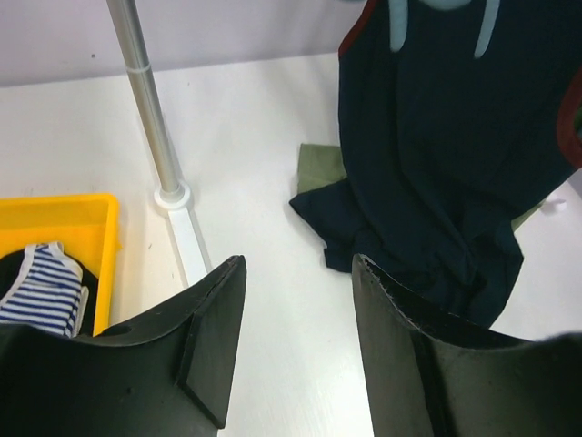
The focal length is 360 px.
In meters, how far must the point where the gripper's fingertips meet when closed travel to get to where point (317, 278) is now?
0.389

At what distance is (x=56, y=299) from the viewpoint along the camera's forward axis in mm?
438

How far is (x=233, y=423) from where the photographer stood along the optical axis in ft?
1.406

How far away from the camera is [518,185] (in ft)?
1.408

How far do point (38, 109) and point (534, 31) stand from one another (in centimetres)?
73.7

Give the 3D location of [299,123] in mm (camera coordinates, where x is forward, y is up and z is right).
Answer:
(678, 182, 7)

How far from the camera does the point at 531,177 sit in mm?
416

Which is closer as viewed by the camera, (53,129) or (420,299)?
(420,299)

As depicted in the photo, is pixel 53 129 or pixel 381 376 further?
pixel 53 129

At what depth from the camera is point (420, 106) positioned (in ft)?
1.527

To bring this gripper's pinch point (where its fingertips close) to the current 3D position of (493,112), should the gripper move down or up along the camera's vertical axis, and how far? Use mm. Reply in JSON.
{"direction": "up", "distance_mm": 140}

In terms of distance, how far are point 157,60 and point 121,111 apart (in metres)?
0.134

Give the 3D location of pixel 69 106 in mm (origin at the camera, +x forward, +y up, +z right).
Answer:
(632, 201, -407)

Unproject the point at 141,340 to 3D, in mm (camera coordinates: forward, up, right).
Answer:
(62, -21, -27)

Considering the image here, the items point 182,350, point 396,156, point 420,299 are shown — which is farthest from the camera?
point 396,156

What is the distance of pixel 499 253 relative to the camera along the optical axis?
1.635 feet

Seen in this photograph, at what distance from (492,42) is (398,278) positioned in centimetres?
30.6

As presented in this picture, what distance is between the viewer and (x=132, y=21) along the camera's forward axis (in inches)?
11.84

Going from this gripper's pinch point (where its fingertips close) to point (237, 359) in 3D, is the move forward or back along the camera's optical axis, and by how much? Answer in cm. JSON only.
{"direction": "forward", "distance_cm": 31.5}

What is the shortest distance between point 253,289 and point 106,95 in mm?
463

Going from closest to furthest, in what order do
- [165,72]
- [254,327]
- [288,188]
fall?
[254,327], [288,188], [165,72]

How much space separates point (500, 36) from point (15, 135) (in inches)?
28.20

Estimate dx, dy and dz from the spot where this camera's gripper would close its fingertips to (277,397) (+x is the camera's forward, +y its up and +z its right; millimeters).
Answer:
(299, -207, -24)

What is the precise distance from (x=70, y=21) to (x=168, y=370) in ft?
2.367

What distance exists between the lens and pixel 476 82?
1.295 feet

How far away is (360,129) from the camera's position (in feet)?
1.818

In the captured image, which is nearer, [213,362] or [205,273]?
[213,362]
